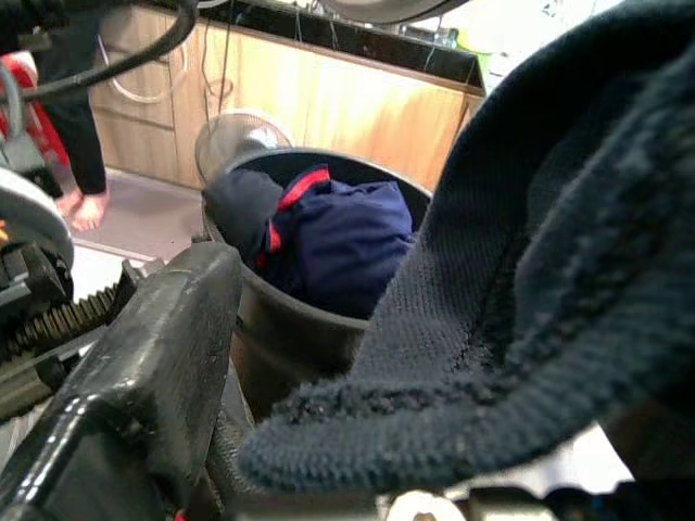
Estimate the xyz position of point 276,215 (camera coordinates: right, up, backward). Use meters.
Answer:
(-0.073, 0.041, -0.433)

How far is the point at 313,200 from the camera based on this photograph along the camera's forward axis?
1.422 ft

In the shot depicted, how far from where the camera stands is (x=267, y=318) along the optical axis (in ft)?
1.187

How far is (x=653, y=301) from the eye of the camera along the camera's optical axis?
62mm

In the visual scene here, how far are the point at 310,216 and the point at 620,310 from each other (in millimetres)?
374

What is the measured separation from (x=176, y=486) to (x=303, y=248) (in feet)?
1.182

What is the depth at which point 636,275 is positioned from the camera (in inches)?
2.59

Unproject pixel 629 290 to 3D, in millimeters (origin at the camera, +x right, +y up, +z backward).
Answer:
(42, -5, -66)

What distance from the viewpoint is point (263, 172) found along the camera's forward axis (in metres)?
0.502

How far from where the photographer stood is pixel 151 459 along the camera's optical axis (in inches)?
2.40

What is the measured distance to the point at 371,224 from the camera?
1.402ft

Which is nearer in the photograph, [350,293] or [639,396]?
[639,396]

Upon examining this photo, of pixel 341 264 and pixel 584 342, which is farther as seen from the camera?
pixel 341 264

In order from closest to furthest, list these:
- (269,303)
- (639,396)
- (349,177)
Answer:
1. (639,396)
2. (269,303)
3. (349,177)

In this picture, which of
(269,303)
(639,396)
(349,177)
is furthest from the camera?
(349,177)

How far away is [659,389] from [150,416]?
0.069m

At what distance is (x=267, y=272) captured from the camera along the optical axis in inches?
16.47

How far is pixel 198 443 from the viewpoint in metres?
0.072

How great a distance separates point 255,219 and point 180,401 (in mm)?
371

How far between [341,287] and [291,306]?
0.075m

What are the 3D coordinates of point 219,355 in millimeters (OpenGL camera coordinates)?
(-24, -18, -81)

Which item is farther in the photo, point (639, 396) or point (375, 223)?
point (375, 223)

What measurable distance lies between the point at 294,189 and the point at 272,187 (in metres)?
0.026
